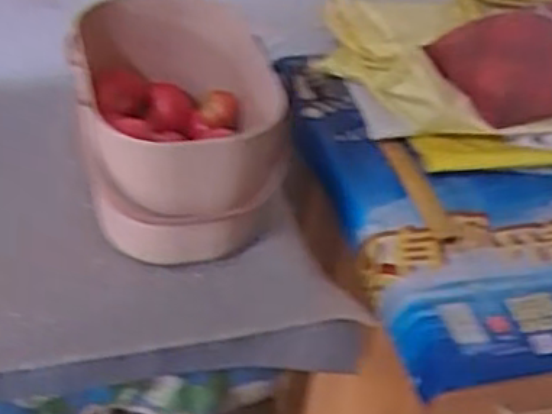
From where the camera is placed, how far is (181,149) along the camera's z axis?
80.7 centimetres

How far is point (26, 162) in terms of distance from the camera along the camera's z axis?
0.999 meters

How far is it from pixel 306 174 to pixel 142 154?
11.67 inches

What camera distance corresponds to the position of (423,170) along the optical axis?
109.5 centimetres

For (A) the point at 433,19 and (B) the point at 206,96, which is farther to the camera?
(A) the point at 433,19

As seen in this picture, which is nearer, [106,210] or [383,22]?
[106,210]

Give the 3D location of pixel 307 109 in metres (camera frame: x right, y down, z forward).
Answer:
(0.042, -0.130, 1.185)

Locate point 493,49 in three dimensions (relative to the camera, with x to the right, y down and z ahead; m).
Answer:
(0.253, -0.183, 1.055)

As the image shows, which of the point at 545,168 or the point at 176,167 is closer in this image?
the point at 176,167

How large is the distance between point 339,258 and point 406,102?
20.9 cm

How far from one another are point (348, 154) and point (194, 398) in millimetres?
361

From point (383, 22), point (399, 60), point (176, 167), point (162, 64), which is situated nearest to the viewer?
point (176, 167)

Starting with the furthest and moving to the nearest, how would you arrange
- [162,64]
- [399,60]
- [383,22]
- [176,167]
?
[383,22] → [399,60] → [162,64] → [176,167]

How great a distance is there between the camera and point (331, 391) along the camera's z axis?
1.328 metres

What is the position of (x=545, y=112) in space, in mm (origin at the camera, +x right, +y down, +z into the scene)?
(331, -116, 1111)

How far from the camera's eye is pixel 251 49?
3.120 feet

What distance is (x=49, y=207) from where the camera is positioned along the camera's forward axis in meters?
0.980

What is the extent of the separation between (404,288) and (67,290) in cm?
36.5

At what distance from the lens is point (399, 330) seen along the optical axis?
37.14 inches

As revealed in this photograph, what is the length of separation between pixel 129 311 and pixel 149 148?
0.174m

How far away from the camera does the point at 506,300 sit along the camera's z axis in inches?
38.23

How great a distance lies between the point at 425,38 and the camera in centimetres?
114.8

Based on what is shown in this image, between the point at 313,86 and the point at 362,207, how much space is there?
22.7 cm
